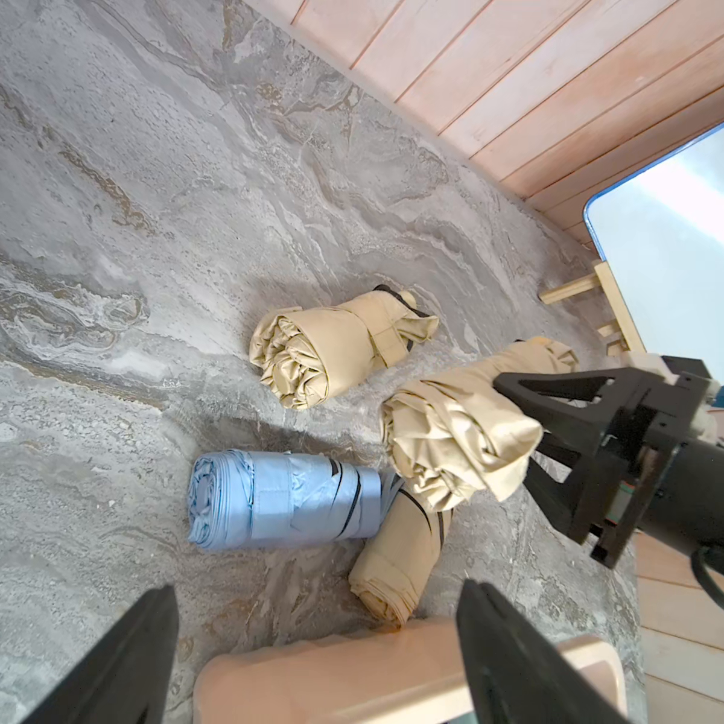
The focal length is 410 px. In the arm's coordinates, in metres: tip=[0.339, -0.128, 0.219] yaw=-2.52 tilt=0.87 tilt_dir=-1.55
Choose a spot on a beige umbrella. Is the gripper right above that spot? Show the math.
Beige umbrella: pixel (450, 432)
Where the gripper would land: (143, 513)
Gap right in the picture ~ 0.130 m
Gap up in the picture ~ 0.044 m
Picture right, in the arm's axes = (cos(yaw), sin(yaw)) = (cos(-2.52), sin(-2.52)) = (-0.813, -0.582)
Picture up, in the arm's axes = (-sin(yaw), cos(yaw)) = (0.582, -0.813)
Move = gap right * picture right + gap up * picture up = 0.130 * (-0.813, -0.582) + 0.044 * (0.582, -0.813) = (-0.080, -0.111) m
New position = tip + move = (0.339, -0.128) + (-0.080, -0.111) = (0.259, -0.239) m
Distance to move = sqrt((-0.080)**2 + (-0.111)**2) = 0.137 m
Lined up (within 0.02 m)? 0.137 >= 0.02, so no
